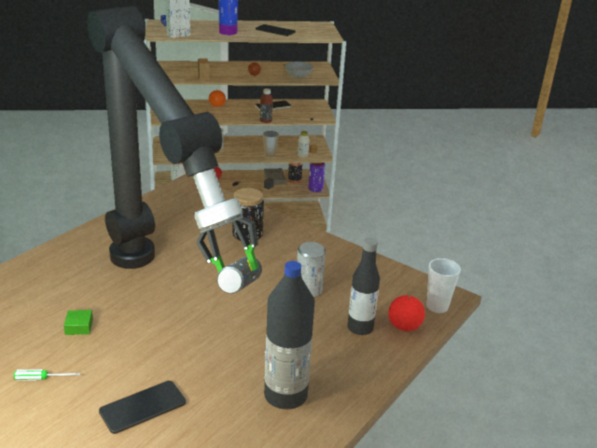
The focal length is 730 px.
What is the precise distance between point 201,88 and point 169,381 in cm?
304.5

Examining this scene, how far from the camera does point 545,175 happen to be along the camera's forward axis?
162.96 inches

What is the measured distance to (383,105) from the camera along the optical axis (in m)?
4.857

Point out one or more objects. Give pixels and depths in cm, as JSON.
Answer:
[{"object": "bottle", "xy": [288, 340], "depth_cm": 135.2}]

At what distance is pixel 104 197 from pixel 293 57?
5.285 feet

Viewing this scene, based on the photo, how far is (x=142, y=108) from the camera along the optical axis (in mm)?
4640

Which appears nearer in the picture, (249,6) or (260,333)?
(260,333)

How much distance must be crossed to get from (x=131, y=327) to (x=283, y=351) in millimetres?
434

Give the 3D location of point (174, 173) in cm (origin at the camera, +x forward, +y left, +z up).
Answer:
(334.1, 56.3, 23.1)

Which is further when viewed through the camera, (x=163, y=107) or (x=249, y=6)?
(x=249, y=6)

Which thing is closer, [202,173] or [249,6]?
[202,173]

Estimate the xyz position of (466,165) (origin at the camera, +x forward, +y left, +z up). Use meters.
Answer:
(4.191, -0.961, 0.333)

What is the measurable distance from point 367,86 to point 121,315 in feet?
11.150

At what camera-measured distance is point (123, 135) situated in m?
1.660

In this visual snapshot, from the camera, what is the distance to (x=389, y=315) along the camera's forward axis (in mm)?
1657

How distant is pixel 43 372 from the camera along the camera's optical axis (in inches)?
57.81

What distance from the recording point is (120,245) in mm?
1823

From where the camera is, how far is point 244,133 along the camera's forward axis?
4411 mm
